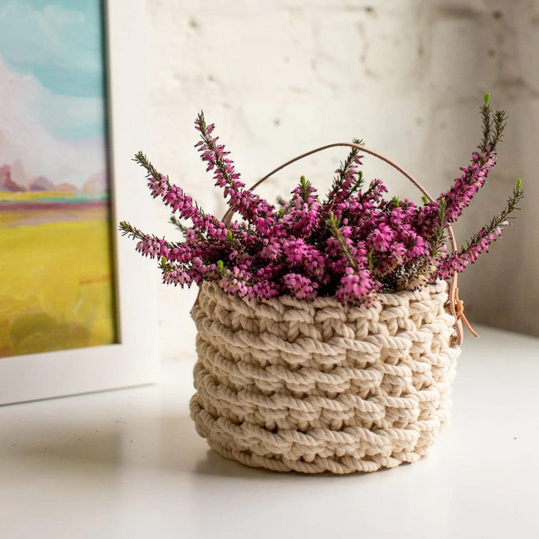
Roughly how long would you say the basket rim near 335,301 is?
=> Along its longest axis, the basket rim near 335,301 measures 149 mm.
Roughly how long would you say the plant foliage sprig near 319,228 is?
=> Along its longest axis, the plant foliage sprig near 319,228 measures 236 mm.
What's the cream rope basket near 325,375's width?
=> The cream rope basket near 325,375 is approximately 159 mm in width.
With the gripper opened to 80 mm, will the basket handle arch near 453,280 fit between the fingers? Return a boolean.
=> False
